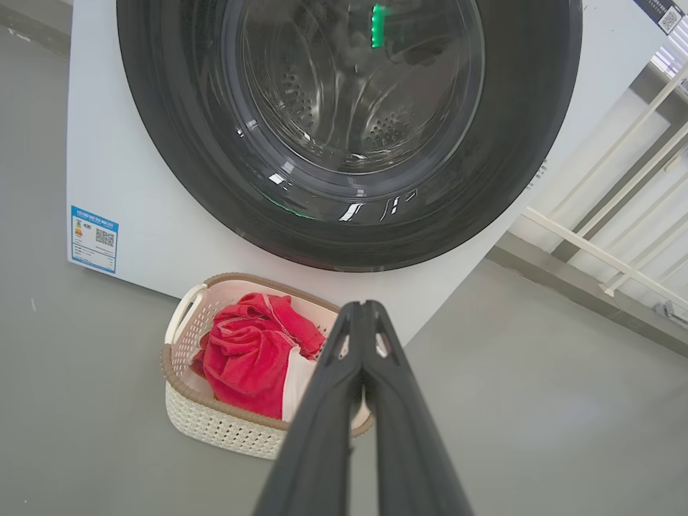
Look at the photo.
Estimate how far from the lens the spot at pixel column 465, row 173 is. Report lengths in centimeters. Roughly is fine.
Around 46 centimeters.
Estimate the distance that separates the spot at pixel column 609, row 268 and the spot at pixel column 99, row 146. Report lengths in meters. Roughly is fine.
Around 2.02 meters.
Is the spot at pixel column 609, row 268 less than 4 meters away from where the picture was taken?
Yes.
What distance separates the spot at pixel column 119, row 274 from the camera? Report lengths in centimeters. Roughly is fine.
Around 59 centimeters.
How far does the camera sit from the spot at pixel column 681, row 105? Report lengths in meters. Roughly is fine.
Around 1.21 meters.
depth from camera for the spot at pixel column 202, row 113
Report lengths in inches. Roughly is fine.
Around 17 inches.
